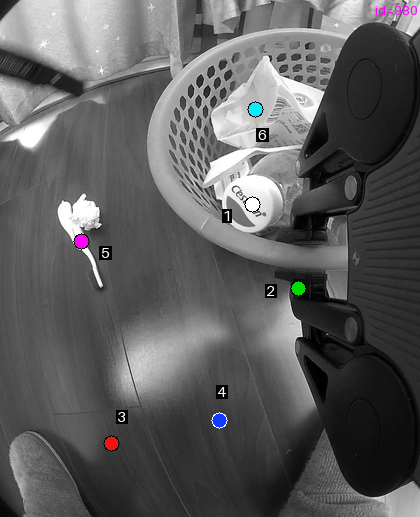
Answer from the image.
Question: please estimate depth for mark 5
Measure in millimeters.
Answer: ~299 millimeters

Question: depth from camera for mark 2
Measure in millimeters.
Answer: ~97 millimeters

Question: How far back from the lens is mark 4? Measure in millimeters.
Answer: ~231 millimeters

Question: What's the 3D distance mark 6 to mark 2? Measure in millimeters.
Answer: ~135 millimeters

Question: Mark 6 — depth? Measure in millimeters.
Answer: ~153 millimeters

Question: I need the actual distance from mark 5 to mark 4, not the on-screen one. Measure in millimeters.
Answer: ~293 millimeters

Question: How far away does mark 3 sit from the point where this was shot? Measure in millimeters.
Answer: ~211 millimeters

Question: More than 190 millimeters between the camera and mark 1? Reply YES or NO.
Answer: NO

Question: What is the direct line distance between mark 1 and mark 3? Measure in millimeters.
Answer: ~313 millimeters

